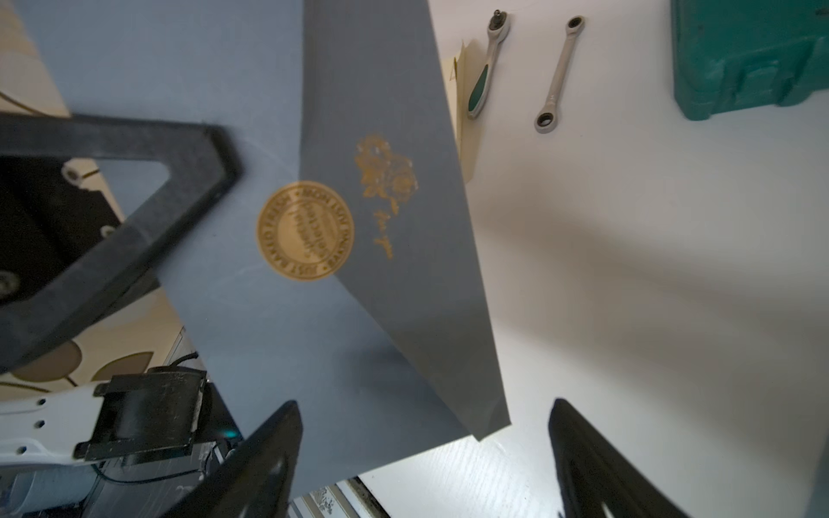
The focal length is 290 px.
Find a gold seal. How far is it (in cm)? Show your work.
Location: (306, 222)
Edges: (284, 275), (327, 187)
Size in pixels = √((327 − 284)² + (275 − 187)²) = 98 px
Actual size ≈ 3.2 cm
Depth = focal length × actual size ÷ size in pixels = 290 × 3.2 ÷ 98 = 9.5 cm
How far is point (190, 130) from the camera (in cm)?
7.5
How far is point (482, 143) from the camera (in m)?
0.344
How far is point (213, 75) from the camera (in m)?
0.074
